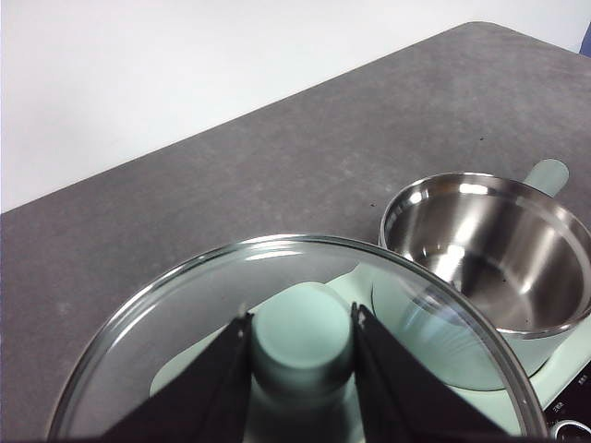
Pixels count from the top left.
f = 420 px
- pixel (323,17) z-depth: 67.9 cm
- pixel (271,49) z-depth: 65.5 cm
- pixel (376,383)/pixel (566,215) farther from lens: Pixel (566,215)
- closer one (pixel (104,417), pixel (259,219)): Pixel (104,417)
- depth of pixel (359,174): 58.2 cm
